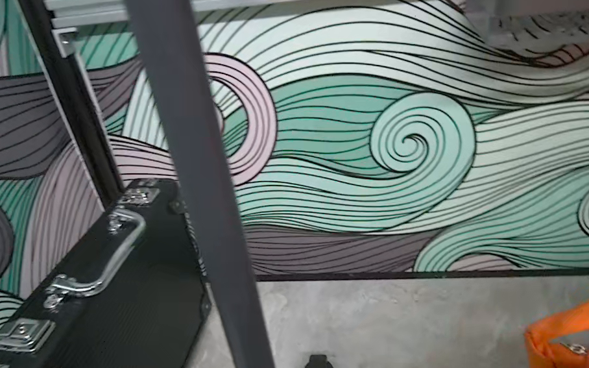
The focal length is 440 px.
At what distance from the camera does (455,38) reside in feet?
1.76

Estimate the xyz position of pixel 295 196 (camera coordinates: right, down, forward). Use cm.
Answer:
(0.1, 2.1, 66.1)

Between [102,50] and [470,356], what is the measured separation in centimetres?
59.1

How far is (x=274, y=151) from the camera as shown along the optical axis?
632 mm

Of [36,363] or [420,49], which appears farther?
[420,49]

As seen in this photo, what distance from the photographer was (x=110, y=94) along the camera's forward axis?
613mm

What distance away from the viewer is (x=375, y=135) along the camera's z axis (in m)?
0.60

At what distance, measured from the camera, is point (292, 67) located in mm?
575

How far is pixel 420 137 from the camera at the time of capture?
0.60 meters

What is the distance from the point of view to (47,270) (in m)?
0.54

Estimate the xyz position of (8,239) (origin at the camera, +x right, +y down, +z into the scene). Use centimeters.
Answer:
(-32.0, 6.0, 48.4)

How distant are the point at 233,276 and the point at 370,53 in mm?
430

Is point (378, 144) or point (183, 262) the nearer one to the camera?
point (183, 262)

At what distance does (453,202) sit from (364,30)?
26.0 cm

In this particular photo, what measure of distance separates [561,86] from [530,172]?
110 millimetres

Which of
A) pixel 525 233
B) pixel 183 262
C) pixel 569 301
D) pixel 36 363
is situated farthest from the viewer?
pixel 525 233

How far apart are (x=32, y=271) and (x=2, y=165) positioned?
0.392ft

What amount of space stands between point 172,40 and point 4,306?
45.9 centimetres

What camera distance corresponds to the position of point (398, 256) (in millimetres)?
683

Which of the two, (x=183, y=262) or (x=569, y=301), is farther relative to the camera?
(x=569, y=301)

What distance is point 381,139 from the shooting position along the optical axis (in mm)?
606

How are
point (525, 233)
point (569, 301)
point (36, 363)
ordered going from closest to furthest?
point (36, 363) < point (569, 301) < point (525, 233)

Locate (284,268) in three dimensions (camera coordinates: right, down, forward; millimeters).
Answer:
(-17, 135, 719)
